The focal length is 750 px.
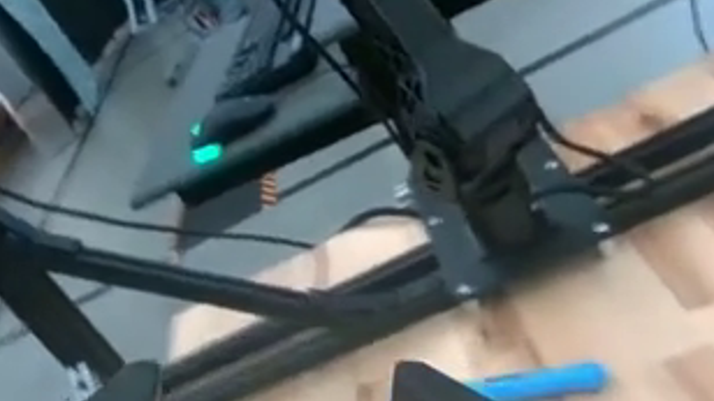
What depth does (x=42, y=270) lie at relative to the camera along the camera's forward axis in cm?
57.1

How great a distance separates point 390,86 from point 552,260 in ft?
0.592

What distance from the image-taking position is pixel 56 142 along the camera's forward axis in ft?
17.334

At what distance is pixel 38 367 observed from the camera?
273.7 centimetres

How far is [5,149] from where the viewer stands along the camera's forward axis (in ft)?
18.058

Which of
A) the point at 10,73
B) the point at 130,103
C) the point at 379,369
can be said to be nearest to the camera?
the point at 379,369

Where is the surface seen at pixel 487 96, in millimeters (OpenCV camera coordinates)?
(86, -70, 553)

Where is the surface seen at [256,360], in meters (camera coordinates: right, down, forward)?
(-0.093, 0.146, 0.672)

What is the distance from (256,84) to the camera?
1.032m

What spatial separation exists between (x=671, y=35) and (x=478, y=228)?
6.907ft

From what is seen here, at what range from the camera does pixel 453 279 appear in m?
0.622

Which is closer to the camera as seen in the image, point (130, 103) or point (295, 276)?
point (295, 276)

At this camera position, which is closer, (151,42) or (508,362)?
(508,362)

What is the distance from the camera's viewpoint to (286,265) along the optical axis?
0.800 metres

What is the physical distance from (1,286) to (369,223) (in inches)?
14.79

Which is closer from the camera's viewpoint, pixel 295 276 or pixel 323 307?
pixel 323 307

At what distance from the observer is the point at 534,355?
1.818 ft

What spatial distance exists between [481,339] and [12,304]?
37.4 cm

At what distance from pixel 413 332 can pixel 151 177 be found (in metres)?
0.532

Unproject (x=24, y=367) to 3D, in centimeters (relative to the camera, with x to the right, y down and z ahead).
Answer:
(-133.1, 66.7, 279.0)

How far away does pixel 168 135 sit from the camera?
1105 mm

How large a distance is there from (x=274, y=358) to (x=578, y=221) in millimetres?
272

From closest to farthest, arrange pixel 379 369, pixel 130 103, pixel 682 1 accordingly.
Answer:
pixel 379 369, pixel 682 1, pixel 130 103
